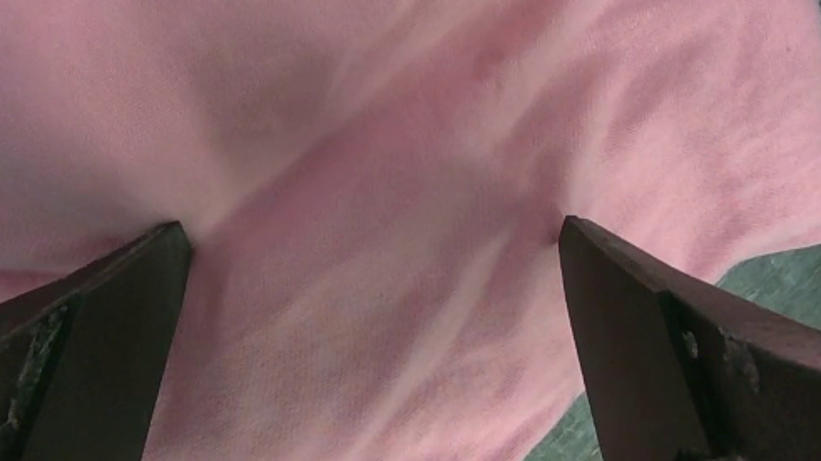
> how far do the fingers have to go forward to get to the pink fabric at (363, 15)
approximately 2.3 centimetres
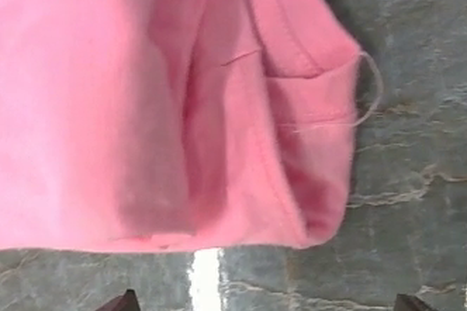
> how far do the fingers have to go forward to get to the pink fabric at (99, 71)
approximately 5.6 centimetres
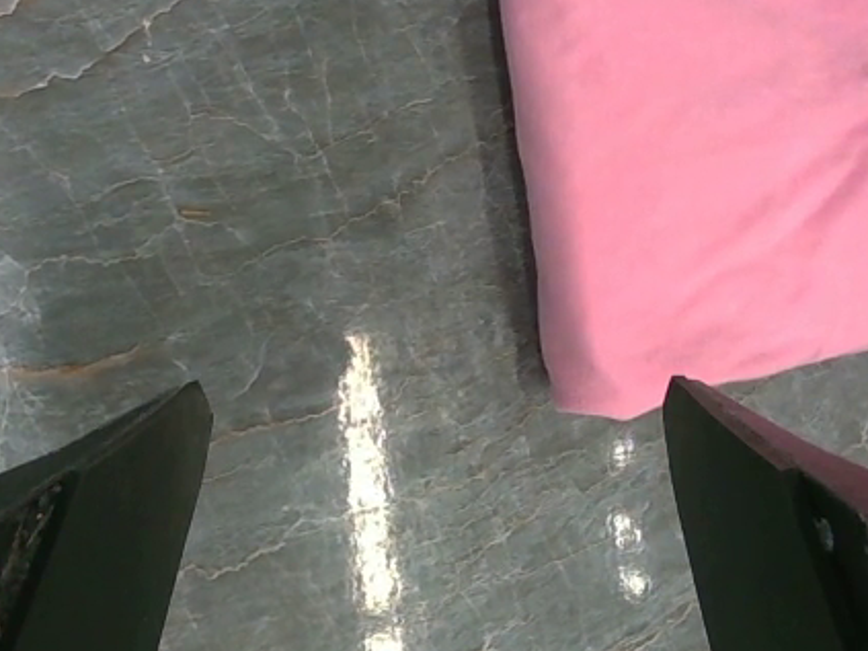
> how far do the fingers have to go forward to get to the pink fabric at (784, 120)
approximately 12.6 centimetres
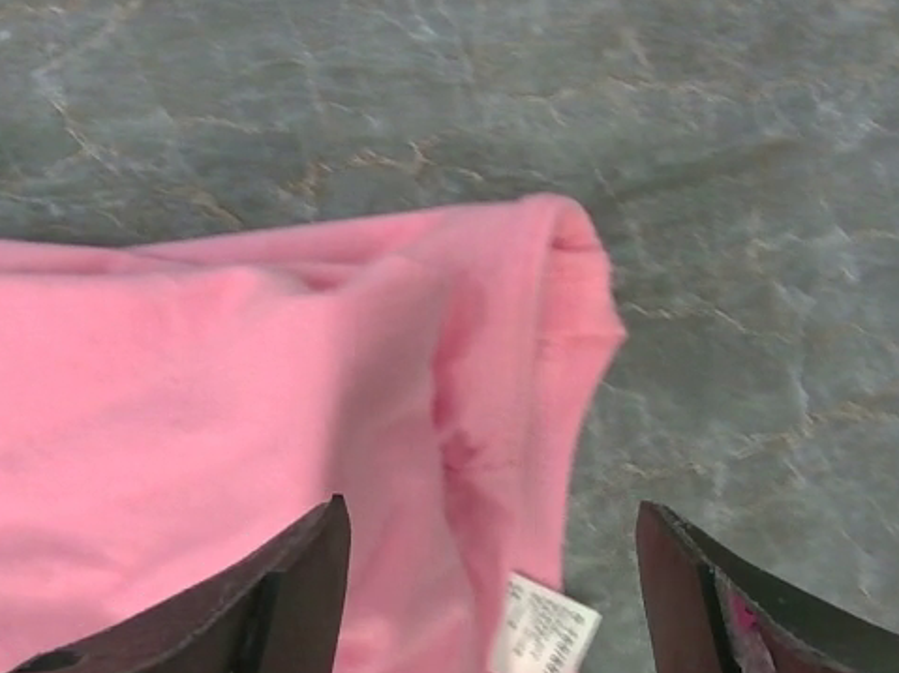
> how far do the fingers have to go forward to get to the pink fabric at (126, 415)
approximately 3.1 centimetres
